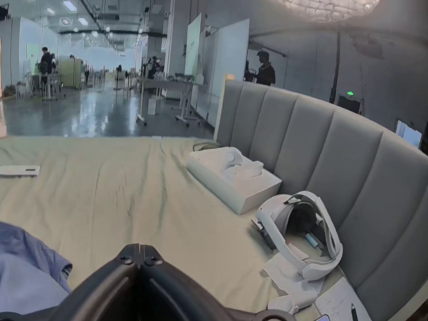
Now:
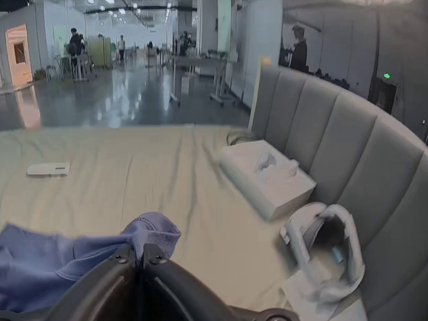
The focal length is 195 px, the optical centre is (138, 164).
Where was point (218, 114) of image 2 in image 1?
[184, 132]
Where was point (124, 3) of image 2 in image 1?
[97, 26]
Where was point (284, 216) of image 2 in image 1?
[253, 209]
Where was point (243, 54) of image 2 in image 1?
[209, 77]
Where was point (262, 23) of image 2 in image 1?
[228, 47]
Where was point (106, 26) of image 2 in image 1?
[78, 48]
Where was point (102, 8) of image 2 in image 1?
[75, 30]
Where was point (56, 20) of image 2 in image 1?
[30, 37]
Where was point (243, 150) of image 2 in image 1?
[209, 154]
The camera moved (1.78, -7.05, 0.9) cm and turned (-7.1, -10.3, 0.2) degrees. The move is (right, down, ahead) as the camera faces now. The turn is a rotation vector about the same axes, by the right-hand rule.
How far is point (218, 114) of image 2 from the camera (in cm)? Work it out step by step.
Same point in image 1: (184, 132)
Lens distortion: too large to triangulate
Estimated depth ~ 264.5 cm
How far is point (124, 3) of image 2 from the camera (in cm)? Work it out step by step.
Same point in image 1: (97, 26)
Lens distortion: too large to triangulate
Estimated depth ~ 529.7 cm
